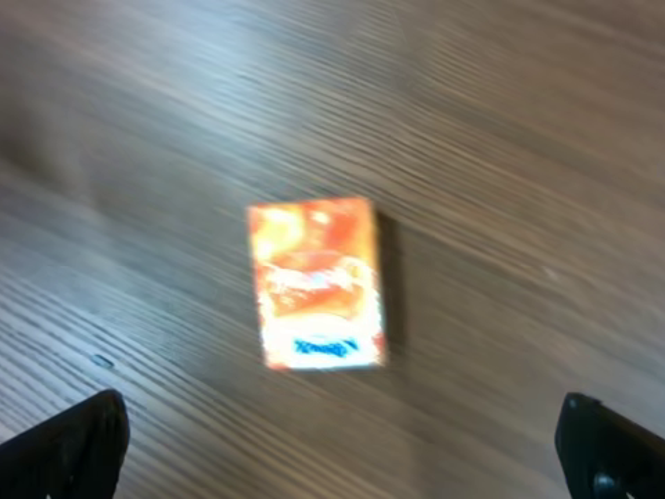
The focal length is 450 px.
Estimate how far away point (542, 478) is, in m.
0.210
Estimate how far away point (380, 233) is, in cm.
21.2
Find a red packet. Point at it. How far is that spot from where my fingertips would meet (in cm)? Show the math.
Where the fingertips would meet: at (341, 413), depth ≈ 9.5 cm
Red packet: at (313, 236), depth ≈ 18.7 cm
Forward = object depth − fingertip depth = 18.7 − 9.5 = 9.2 cm
Right of the fingertips ≈ -1.2 cm
Down from the fingertips ≈ -4.0 cm
Distance = √(forward² + right² + down²) = √(9.2² + (-1.2)² + (-4.0)²) = 10.1 cm
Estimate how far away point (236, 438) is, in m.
0.234
